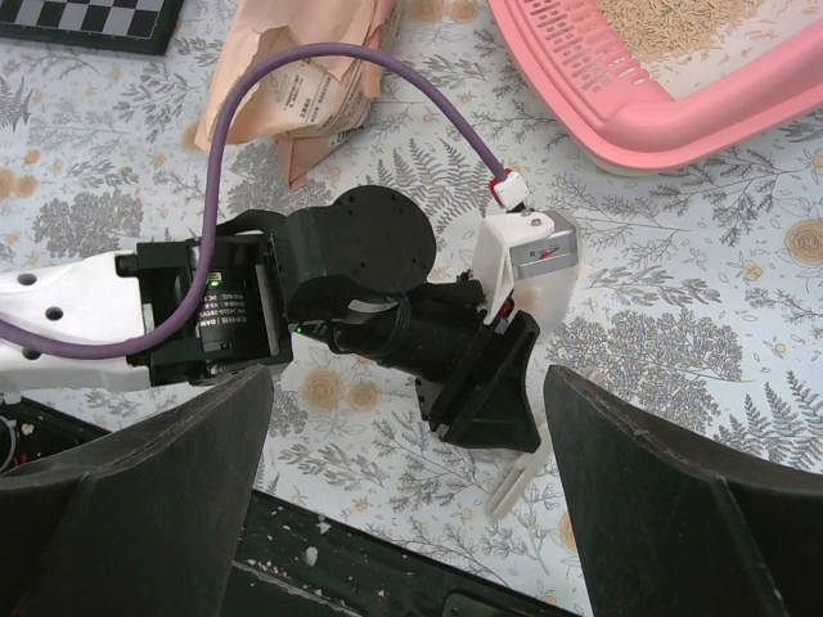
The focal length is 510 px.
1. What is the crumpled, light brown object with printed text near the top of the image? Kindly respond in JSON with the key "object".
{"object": "paper bag"}
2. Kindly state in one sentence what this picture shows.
The picture shows a robotic arm positioned above a floral-patterned surface, with several household items placed around it.
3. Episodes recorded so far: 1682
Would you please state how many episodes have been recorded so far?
A total of 1682 episodes have been recorded so far.
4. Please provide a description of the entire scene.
A black and white robotic arm with a purple cable extends from the left over a surface covered in a grey and tan botanical pattern. A pink plastic tray holding tan granules sits at the upper right, with a crumpled brown paper bag and part of a black and white checkered board at the upper left. Two dark gripper fingers are visible in the lower part of the view, along with a black frame along the lower left edge.
5. State the distance between the gripper fingertips and the large pink plastic litter box at column 669, row 118. [m]
0.316 m
